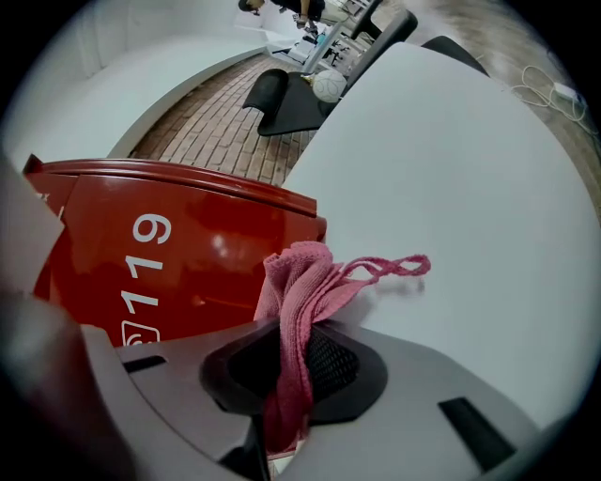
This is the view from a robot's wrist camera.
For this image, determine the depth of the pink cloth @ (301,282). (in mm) 99
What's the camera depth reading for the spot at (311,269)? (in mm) 102
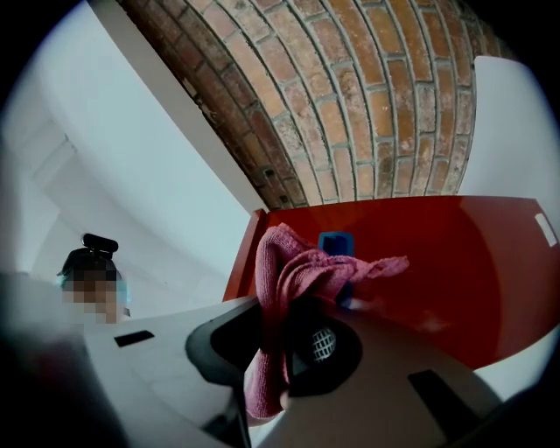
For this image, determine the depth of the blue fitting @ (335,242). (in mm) 142
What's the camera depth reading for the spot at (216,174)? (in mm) 317
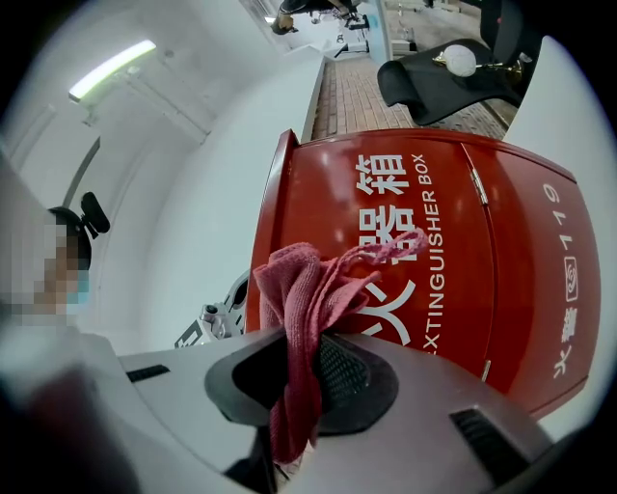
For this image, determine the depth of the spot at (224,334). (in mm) 155
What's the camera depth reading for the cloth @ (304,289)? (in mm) 98
